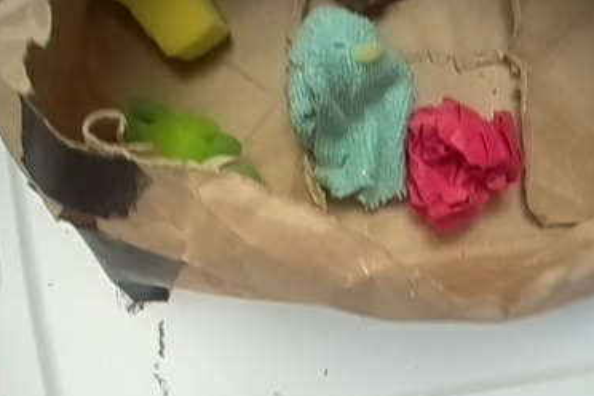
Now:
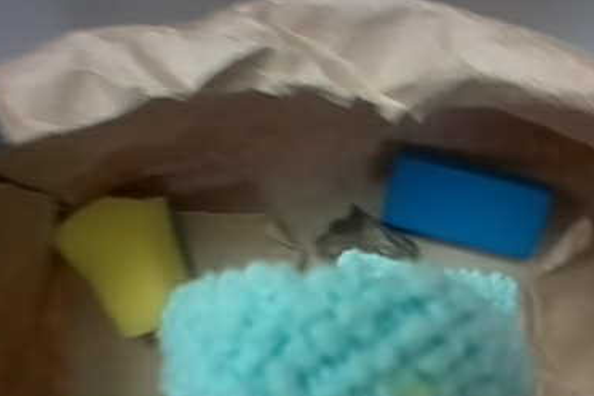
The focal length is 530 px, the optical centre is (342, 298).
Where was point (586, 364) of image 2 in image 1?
[559, 55]
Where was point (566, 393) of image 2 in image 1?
[544, 80]
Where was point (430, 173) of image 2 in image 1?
out of view
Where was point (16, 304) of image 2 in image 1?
[65, 31]
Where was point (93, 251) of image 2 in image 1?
out of view
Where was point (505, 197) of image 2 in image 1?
out of view
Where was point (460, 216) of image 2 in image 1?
out of view
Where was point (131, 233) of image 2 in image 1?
out of view
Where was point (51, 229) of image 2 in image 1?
out of view
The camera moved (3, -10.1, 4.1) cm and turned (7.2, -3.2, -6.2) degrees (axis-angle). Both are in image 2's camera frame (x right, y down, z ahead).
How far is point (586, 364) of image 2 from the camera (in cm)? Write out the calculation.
In image 1: (559, 55)
Lens distortion: too large to triangulate
Depth: about 21.5 cm
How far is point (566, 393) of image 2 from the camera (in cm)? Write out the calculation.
In image 1: (544, 80)
Lens distortion: small
Corrected for the turn = (544, 80) rotated by (-7.2, 3.2, 6.2) degrees = (588, 174)
Shift in y = 174 - 393 = -219 px
Pixels from centre = 174 - 298 = -124 px
Depth = (focal length * move down - pixels from centre * move ahead) / shift = (530 * (-10.1) - (-124) * 4.1) / (-219) = (-5353 - (-508.4)) / (-219) = -4844.6 / (-219) = 22.1 cm
